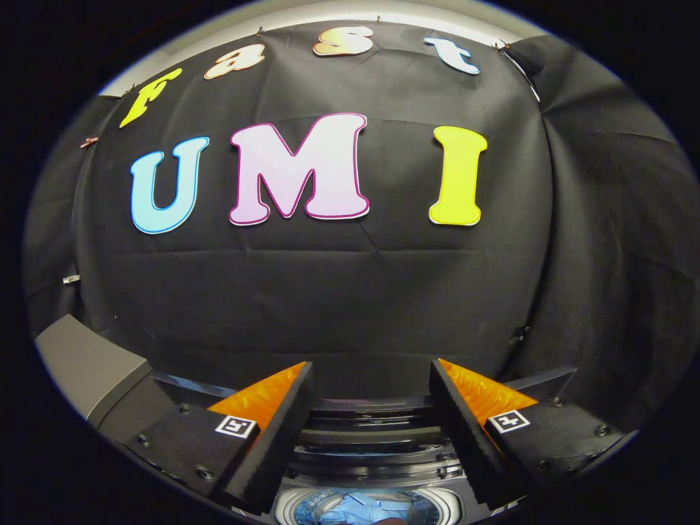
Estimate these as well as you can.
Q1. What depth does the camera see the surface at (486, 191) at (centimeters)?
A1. 53.3 cm

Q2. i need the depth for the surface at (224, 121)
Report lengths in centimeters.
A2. 48.3 cm

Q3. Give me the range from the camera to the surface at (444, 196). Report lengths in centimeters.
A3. 53.6 cm

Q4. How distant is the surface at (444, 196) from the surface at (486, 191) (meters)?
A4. 0.132 m

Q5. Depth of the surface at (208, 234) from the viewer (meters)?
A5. 0.542 m

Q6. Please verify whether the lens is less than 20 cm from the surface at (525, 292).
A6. No

